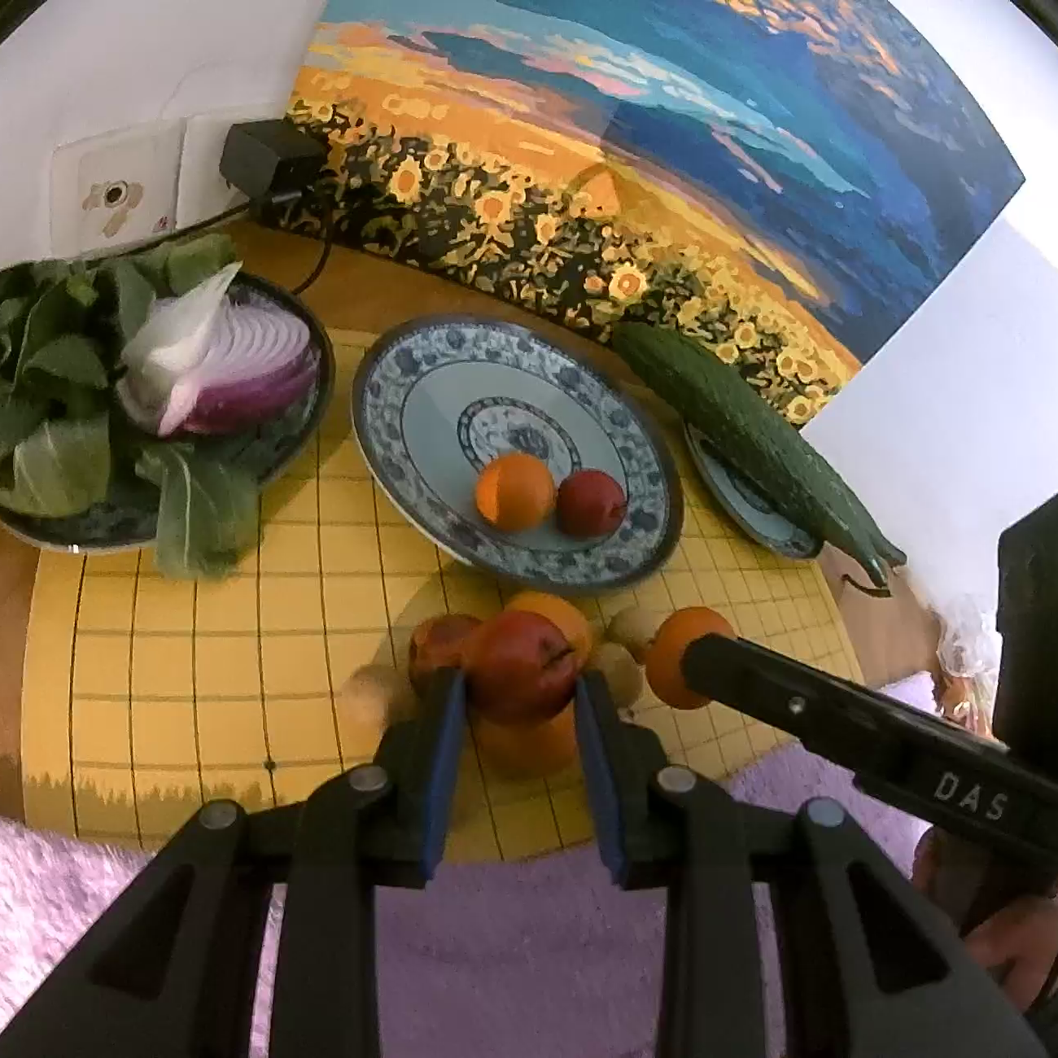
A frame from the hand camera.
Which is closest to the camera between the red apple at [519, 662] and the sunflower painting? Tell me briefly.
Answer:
The red apple, I think.
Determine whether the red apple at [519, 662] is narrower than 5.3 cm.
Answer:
yes
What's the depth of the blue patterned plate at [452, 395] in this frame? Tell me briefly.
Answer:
The camera is 24.5 cm from the blue patterned plate at [452, 395].
